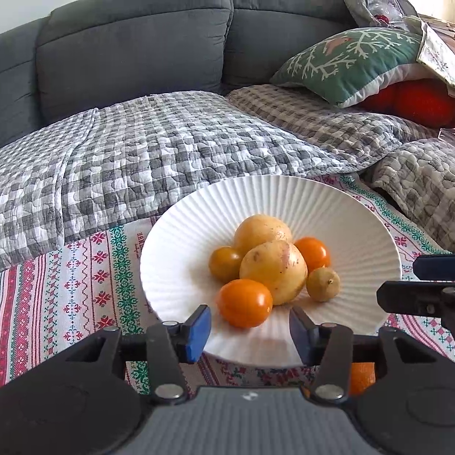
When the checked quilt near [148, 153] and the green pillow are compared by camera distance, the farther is the green pillow.
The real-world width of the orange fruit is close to 0.035 m.
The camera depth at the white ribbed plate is 0.284 m.
